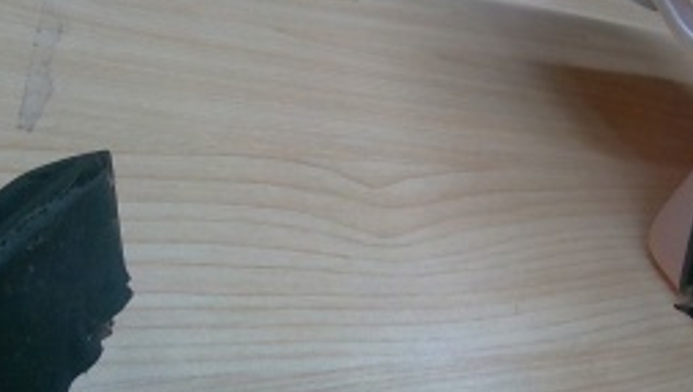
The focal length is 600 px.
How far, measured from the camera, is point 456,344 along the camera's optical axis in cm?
18.1

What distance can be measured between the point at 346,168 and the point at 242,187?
0.043 meters

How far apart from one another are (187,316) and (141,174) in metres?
0.056

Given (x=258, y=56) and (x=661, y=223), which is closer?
(x=661, y=223)

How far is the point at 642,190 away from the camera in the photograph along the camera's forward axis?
276 mm

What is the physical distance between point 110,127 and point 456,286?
0.128 m

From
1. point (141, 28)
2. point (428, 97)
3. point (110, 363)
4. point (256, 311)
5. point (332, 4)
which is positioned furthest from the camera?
point (332, 4)

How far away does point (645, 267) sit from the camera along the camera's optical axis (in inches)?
9.25

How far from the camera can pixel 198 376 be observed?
150 millimetres

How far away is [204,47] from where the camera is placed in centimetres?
25.4

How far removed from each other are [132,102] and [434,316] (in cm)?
13.0

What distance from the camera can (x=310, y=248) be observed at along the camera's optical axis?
0.626 ft

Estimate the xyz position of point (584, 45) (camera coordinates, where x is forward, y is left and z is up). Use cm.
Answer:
(38.5, -15.7, 9.9)

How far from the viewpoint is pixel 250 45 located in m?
0.266

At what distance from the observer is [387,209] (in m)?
0.215

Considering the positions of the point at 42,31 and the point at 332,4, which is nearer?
the point at 42,31

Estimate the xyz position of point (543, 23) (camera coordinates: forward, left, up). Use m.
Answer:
(0.394, -0.133, 0.117)

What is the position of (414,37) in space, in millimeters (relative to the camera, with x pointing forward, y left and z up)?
(321, -37, 87)

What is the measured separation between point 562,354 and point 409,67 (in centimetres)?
16.0

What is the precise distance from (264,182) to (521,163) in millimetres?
120

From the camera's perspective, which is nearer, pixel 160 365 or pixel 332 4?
pixel 160 365

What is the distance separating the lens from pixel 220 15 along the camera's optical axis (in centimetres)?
27.8

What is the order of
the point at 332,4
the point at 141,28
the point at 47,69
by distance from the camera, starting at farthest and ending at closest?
the point at 332,4 → the point at 141,28 → the point at 47,69
